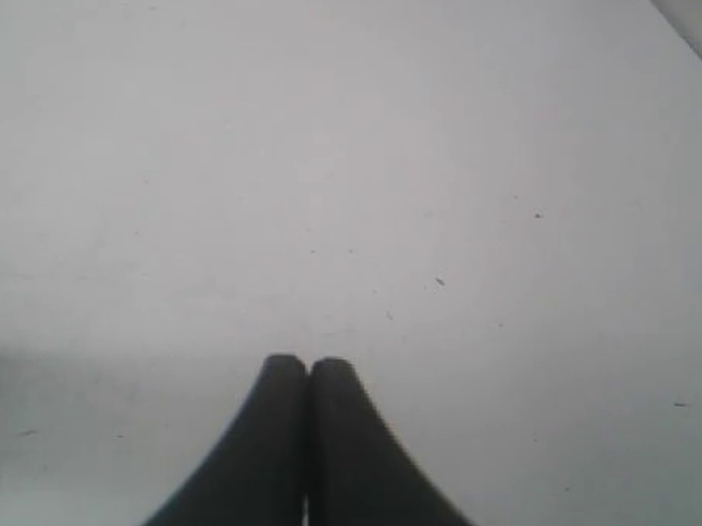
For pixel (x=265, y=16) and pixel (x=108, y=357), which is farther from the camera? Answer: Looking at pixel (x=265, y=16) and pixel (x=108, y=357), the one further back is pixel (x=265, y=16).
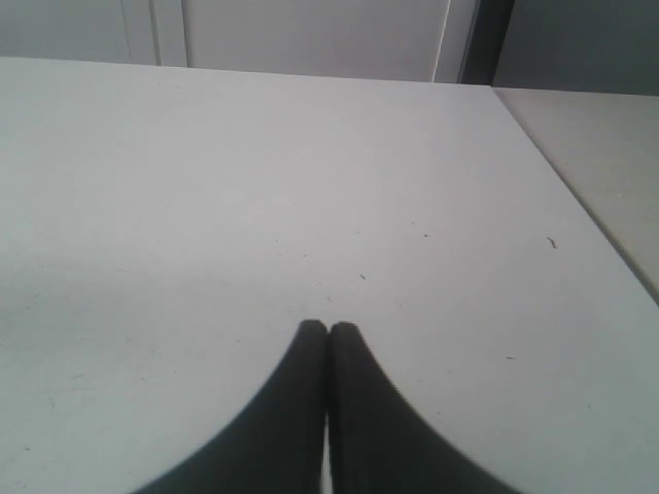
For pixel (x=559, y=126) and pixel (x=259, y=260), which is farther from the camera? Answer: Looking at pixel (x=559, y=126) and pixel (x=259, y=260), the one further back is pixel (x=559, y=126).
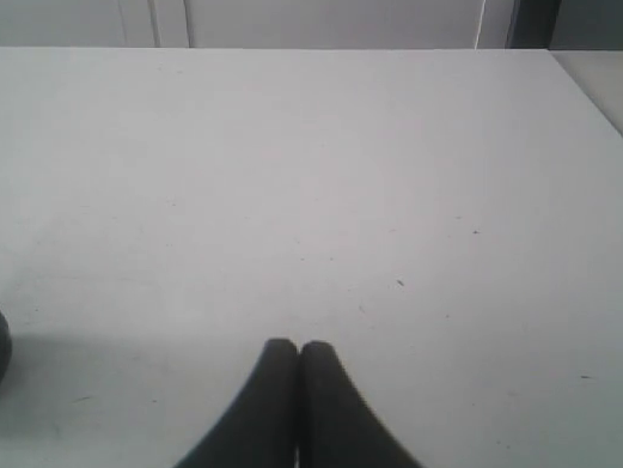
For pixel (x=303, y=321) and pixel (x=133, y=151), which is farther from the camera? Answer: Looking at pixel (x=303, y=321) and pixel (x=133, y=151), the one further back is pixel (x=133, y=151).
